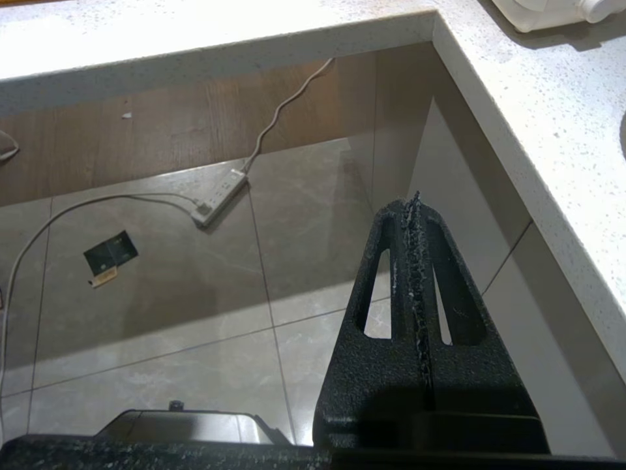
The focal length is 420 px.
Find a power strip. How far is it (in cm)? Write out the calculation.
Position in the image: (206, 211)
Opposite edges: (195, 223), (242, 171)
Span in the image = √((242 - 195)² + (223 - 171)²) = 70 px
Physical span ≈ 22.0 cm
Depth = focal length · physical span / span in the image = 420 · 22.0 / 70 = 132.0 cm
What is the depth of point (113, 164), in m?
1.371
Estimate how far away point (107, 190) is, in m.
1.318
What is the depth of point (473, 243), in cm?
55.1
